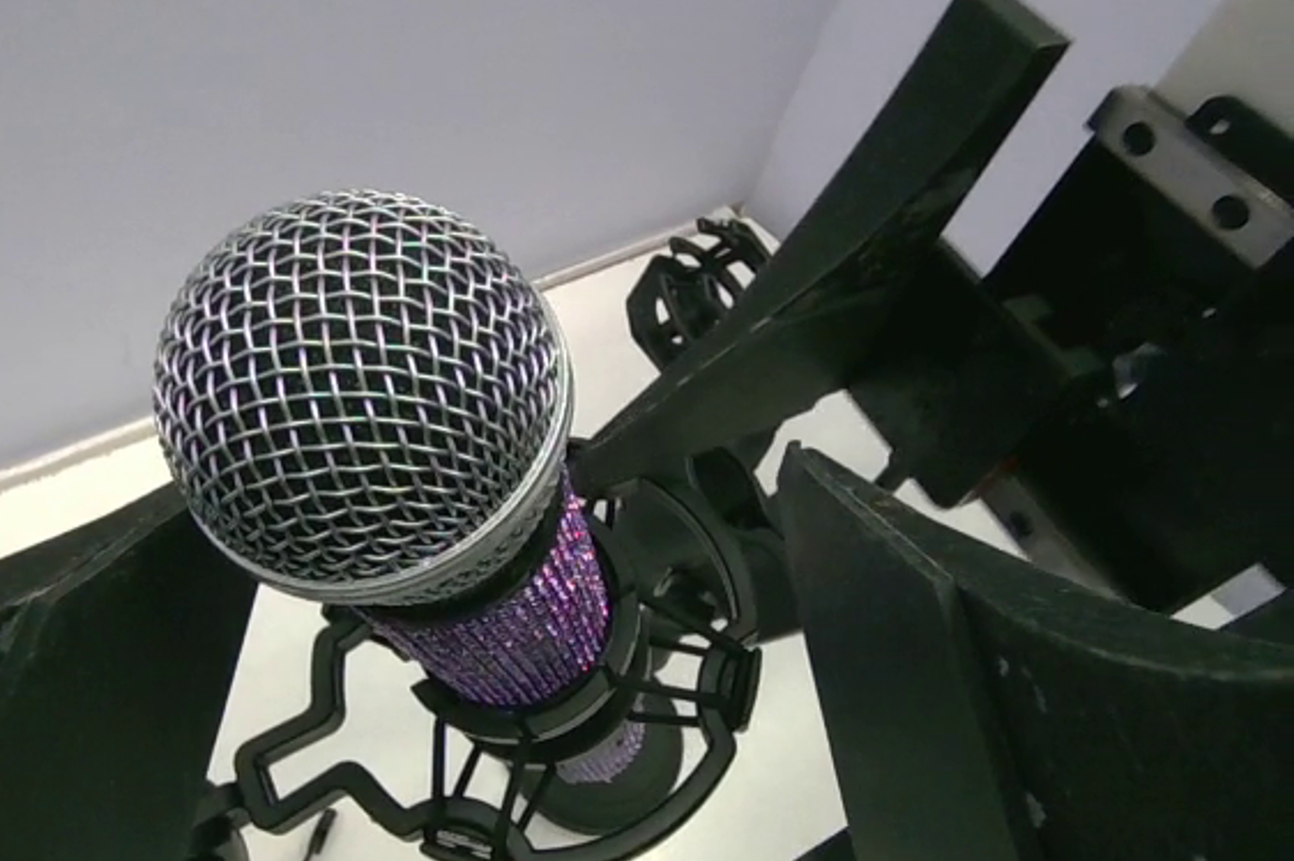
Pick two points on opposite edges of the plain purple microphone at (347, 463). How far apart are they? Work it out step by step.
True span: about 4.5 cm
Edge pixels: (185, 492), (570, 425)
Span in pixels = sqrt((570 - 185)^2 + (492 - 425)^2) = 391 px
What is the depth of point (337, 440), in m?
0.093
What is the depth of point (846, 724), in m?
0.115
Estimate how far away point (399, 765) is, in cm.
50.0
